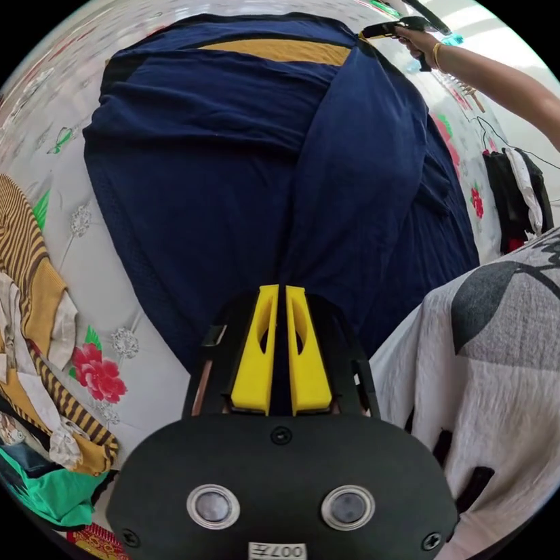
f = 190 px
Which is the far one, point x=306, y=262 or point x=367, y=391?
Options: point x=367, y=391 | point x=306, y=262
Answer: point x=306, y=262
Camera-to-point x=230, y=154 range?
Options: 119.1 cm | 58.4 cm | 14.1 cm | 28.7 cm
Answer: 14.1 cm
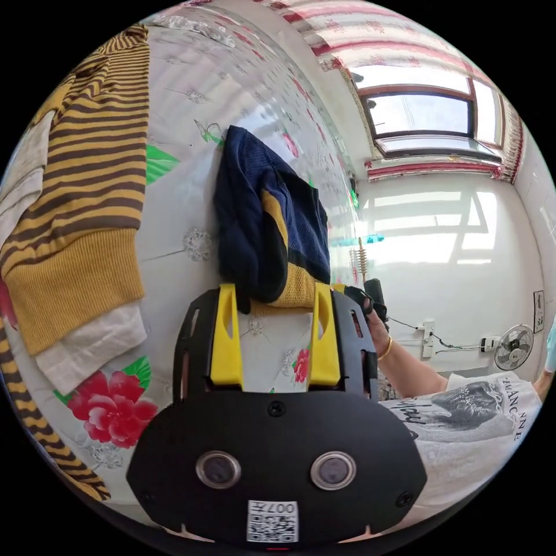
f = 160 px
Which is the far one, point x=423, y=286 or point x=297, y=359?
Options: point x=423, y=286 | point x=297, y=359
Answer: point x=423, y=286
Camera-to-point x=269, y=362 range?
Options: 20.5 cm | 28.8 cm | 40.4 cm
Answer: 20.5 cm
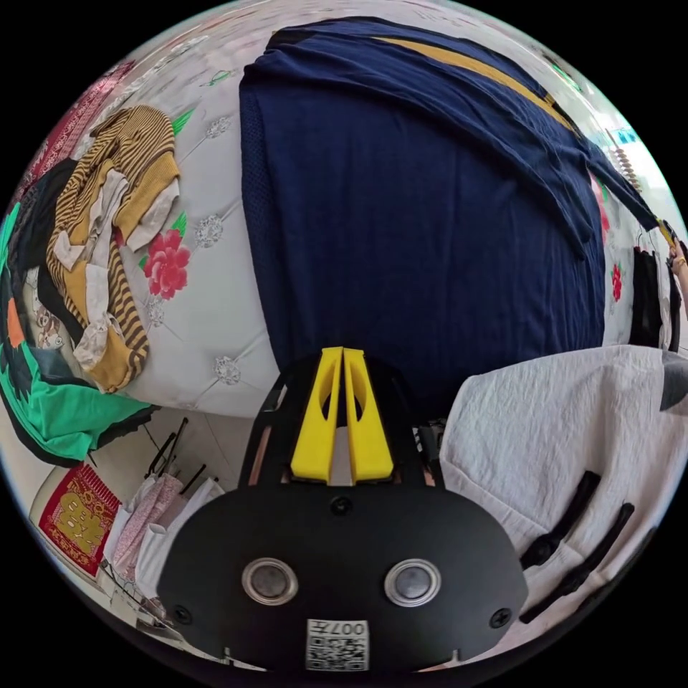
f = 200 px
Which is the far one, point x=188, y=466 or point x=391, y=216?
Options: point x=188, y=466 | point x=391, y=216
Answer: point x=188, y=466
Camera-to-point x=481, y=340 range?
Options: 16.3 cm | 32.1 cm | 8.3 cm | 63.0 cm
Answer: 16.3 cm
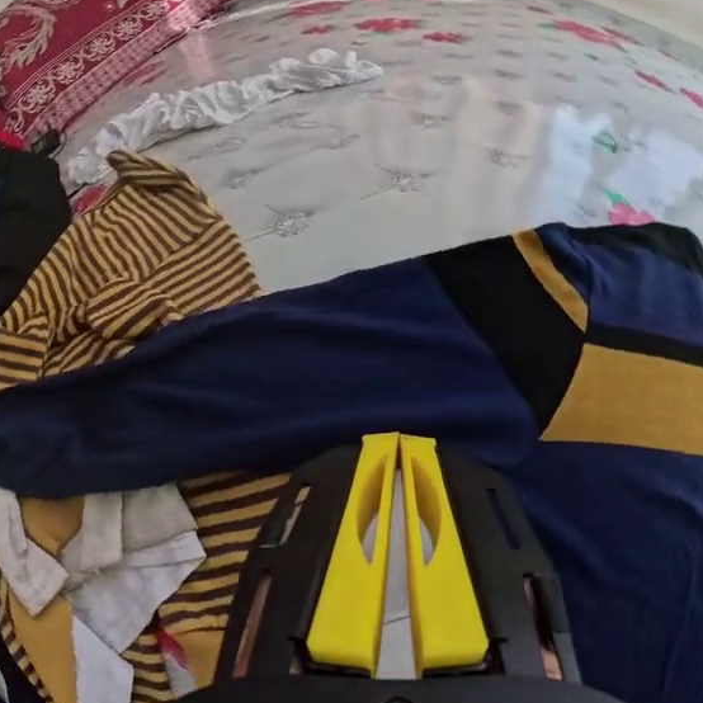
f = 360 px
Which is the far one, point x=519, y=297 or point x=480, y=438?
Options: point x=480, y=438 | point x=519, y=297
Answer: point x=519, y=297
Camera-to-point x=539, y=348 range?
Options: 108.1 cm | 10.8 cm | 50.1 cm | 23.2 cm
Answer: 23.2 cm
